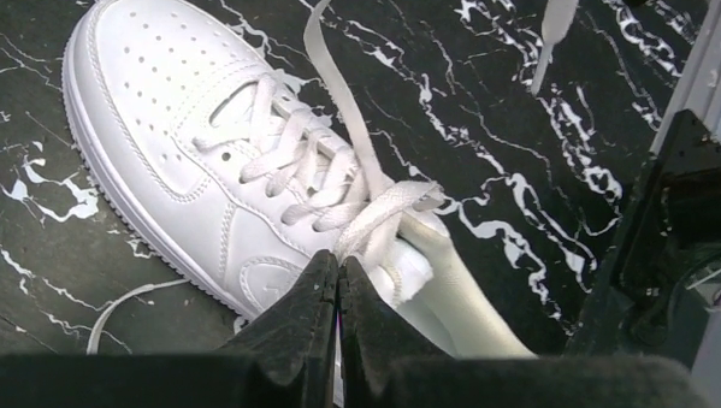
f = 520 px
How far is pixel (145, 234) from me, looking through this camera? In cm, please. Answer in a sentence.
Pixel (145, 234) has a depth from the camera of 25.2 centimeters.
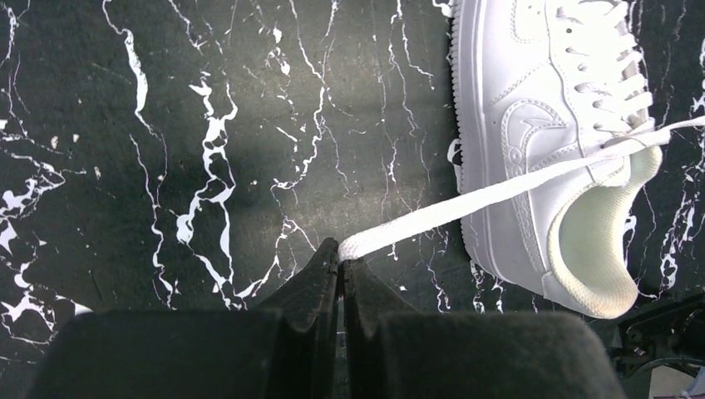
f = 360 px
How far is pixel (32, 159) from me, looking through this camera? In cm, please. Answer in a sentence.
Pixel (32, 159) has a depth from the camera of 21.8 centimeters.
